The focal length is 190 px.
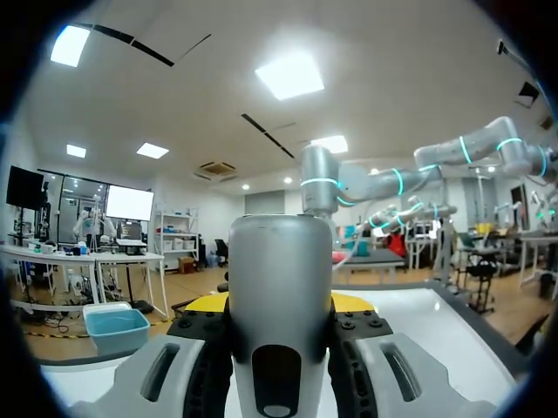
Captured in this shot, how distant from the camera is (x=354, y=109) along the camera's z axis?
6.962 ft

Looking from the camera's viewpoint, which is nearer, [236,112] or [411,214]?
[411,214]

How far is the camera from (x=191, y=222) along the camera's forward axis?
15.900 feet

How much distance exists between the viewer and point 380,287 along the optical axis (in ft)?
2.070

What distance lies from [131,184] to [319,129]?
17.154 ft

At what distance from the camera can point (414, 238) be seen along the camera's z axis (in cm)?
384.5

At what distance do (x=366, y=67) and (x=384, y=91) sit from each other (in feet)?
1.544

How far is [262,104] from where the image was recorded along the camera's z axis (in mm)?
2110

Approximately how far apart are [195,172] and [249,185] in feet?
5.437

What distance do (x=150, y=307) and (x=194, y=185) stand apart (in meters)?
4.043

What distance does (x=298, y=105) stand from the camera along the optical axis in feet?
7.028

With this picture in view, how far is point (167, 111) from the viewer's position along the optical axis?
1919mm

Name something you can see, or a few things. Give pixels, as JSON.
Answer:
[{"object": "probe", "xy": [279, 262]}]

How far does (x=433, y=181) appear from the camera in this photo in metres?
0.517

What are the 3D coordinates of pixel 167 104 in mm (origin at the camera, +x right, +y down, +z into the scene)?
(-1552, -1489, 1786)

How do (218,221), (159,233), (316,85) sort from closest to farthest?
(316,85)
(159,233)
(218,221)

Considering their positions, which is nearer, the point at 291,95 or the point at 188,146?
the point at 291,95

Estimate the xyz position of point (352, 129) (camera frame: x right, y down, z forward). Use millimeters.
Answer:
(1129, -1409, 2630)
